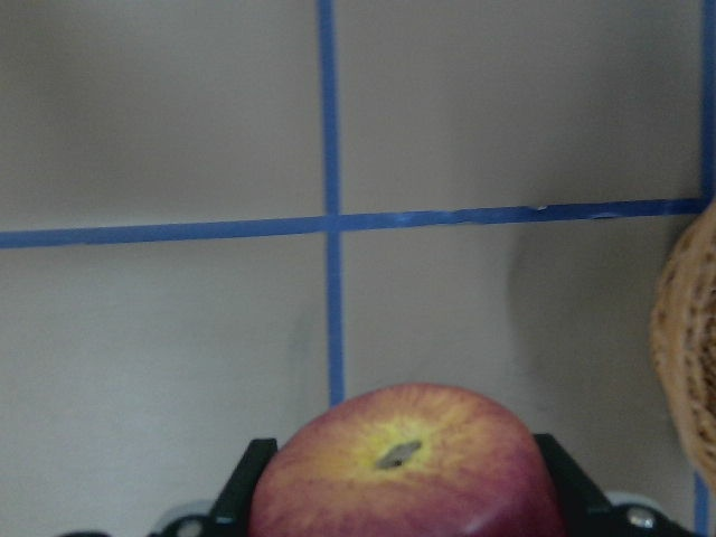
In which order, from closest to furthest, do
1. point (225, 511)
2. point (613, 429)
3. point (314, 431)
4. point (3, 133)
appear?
point (225, 511) → point (314, 431) → point (3, 133) → point (613, 429)

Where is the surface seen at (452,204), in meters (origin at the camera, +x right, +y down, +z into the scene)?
(0.057, -0.040, 0.316)

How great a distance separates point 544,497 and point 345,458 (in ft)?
0.161

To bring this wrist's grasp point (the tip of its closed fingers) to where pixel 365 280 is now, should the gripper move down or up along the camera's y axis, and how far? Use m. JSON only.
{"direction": "up", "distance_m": 0.052}

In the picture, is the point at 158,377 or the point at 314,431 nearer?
the point at 314,431

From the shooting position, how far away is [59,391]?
1.033ft

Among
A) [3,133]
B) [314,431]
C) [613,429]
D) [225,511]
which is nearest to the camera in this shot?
[225,511]

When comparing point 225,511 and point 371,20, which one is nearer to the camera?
point 225,511

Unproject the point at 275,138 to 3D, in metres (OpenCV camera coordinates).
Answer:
(-0.049, -0.078, 0.308)

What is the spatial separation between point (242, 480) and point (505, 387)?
0.236 m

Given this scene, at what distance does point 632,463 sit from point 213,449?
10.58 inches

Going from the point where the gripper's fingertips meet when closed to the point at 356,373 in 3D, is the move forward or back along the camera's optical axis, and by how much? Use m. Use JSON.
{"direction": "forward", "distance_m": 0.162}

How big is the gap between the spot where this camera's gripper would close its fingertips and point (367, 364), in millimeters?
162

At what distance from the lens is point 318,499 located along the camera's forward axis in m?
0.120

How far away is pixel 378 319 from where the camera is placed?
12.59 inches

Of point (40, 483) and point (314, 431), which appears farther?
point (40, 483)

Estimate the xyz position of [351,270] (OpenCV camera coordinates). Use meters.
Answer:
(-0.004, 0.000, 0.316)

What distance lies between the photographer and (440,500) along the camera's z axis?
116 mm

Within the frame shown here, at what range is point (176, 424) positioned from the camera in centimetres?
32.0

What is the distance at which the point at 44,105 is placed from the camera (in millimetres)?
301

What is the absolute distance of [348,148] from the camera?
1.018ft

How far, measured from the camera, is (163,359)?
1.037ft

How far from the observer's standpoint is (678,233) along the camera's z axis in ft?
1.057

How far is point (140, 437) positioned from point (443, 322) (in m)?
0.200

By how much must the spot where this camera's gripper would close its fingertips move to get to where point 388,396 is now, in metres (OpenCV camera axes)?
(-0.003, -0.018, 0.001)

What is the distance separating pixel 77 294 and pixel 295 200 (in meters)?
0.142

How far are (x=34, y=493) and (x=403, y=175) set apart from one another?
0.985 feet
